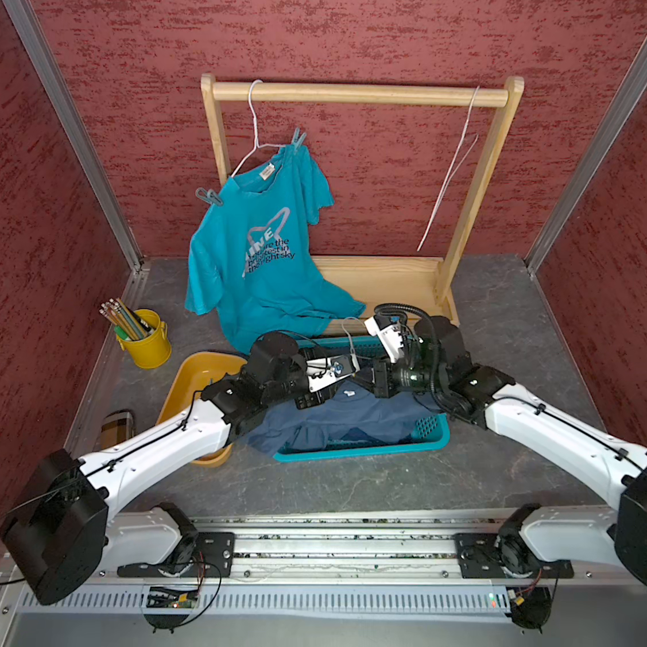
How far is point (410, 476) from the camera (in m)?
0.851
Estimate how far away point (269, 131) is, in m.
0.947
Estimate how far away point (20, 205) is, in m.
0.789
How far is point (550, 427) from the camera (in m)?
0.510
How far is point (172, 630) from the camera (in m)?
0.688
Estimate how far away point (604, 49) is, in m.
0.826
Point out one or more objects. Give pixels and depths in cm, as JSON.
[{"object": "grey-blue t-shirt", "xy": [278, 427], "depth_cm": 78.8}, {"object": "aluminium rail", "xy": [564, 568], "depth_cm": 74.2}, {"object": "coloured pencils bunch", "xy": [129, 325], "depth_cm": 92.6}, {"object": "grey clothespin on teal shoulder", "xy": [210, 197], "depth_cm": 71.3}, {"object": "yellow tray", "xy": [196, 371], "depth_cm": 96.9}, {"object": "teal t-shirt", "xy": [255, 261], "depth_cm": 99.7}]
